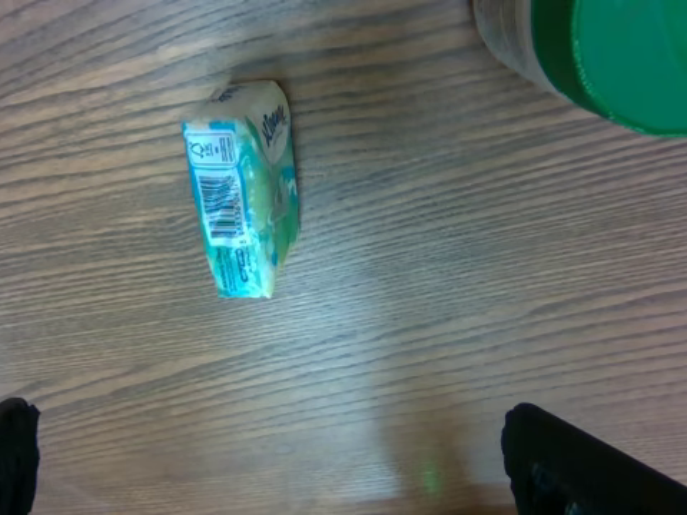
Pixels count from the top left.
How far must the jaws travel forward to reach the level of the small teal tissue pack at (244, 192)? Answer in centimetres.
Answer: 8.1 cm
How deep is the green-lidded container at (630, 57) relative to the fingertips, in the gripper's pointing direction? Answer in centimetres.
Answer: 3.8 cm
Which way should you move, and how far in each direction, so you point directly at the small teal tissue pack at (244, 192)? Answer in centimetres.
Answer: 1.4 cm left, 2.5 cm up
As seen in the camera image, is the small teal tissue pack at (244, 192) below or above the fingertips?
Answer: above
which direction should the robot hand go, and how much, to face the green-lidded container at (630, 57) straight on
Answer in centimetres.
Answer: 7.6 cm right, 6.9 cm up
